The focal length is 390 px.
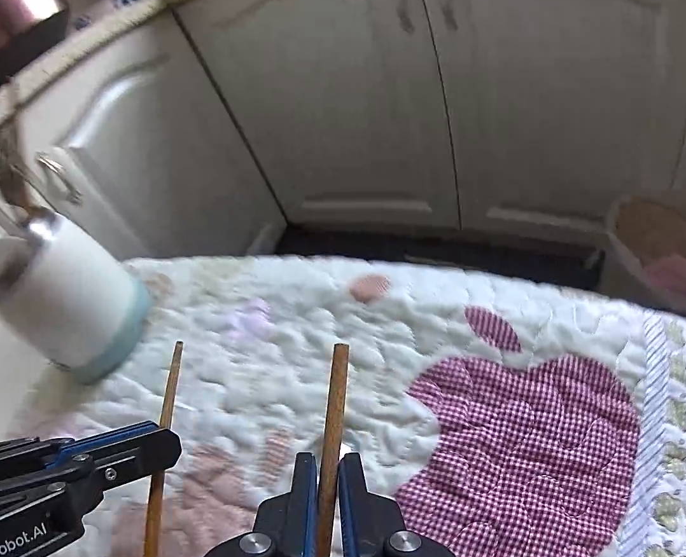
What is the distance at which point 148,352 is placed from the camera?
0.270 m

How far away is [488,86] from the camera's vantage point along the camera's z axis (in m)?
0.599

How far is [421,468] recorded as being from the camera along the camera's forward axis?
0.555 feet

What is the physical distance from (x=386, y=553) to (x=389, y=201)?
0.884 meters

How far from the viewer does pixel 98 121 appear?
1.702 feet

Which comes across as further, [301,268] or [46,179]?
[46,179]

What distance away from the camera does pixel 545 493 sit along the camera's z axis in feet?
0.476

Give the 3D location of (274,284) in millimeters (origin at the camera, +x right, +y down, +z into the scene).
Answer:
(-47, 4, 268)

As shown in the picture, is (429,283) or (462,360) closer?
(462,360)

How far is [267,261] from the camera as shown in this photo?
11.50 inches

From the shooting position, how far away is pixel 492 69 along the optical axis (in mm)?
570

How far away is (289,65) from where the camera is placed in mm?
688

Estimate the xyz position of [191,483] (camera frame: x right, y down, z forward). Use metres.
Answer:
(-0.088, 0.115, 0.191)

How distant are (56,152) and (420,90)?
0.608m

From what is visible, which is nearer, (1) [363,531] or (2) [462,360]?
(1) [363,531]

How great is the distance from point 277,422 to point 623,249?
1.953 ft

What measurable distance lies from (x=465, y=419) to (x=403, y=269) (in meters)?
0.106
